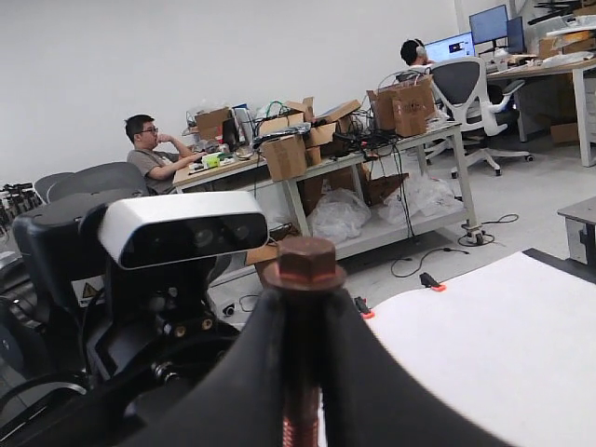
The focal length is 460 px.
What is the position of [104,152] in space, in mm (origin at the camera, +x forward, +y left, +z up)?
(3838, 1663, 427)

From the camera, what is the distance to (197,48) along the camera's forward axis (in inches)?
150.97

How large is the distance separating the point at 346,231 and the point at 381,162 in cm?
50.7

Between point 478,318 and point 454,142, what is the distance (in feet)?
6.564

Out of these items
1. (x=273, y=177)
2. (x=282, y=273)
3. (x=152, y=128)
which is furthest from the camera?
(x=152, y=128)

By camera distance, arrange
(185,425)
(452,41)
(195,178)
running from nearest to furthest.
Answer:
(185,425)
(195,178)
(452,41)

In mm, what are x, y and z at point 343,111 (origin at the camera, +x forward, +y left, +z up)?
(2531, -226, 512)

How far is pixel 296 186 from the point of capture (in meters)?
2.420

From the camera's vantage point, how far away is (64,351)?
0.257 meters

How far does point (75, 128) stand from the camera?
374.9 centimetres

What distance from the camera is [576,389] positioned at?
19.23 inches

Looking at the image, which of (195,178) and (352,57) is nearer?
(195,178)

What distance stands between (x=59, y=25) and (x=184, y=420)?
4.211 meters

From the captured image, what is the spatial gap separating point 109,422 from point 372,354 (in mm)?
139

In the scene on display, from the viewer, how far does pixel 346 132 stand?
2.545 meters

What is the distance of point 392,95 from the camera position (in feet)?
8.045

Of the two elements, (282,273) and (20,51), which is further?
(20,51)

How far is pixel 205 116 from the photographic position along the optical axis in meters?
3.735

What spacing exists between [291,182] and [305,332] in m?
2.297

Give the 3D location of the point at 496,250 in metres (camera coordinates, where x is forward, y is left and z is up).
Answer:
(2.456, -1.044, -0.257)

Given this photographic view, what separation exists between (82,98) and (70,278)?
397.1 cm

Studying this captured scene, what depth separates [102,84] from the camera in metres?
3.724

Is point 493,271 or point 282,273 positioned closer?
point 282,273
